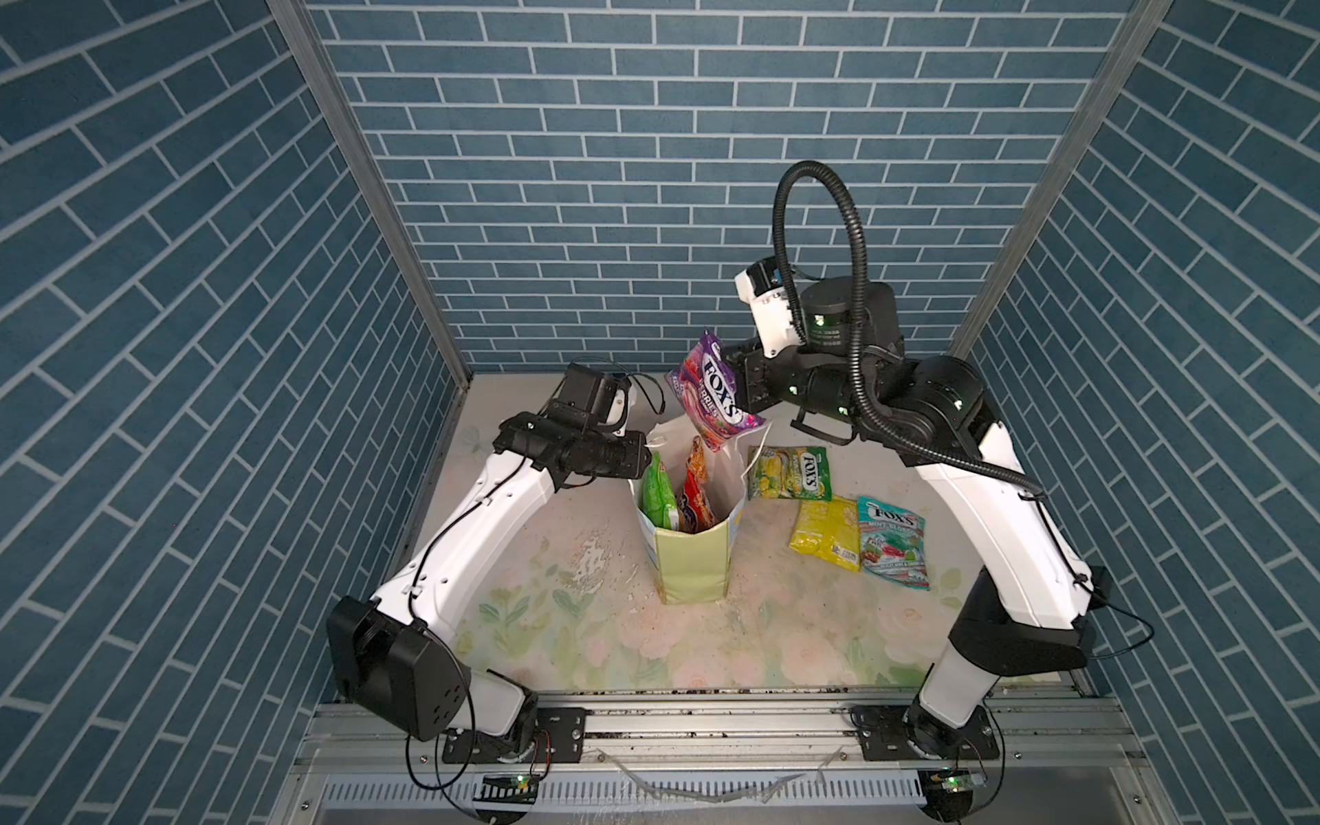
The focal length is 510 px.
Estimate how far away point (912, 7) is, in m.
0.716
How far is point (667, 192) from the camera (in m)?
0.916
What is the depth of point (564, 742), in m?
0.742
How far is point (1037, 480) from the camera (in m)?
0.956
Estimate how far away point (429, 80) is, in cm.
78.8
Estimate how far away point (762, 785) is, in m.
0.719
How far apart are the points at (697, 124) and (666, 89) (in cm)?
7.1
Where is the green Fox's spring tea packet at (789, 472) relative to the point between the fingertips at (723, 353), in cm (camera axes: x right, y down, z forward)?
16.2, 18.4, 40.9
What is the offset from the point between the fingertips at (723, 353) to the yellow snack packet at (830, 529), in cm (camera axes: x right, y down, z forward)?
22.4, 28.4, 34.2
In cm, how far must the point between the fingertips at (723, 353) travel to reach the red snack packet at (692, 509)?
34.4
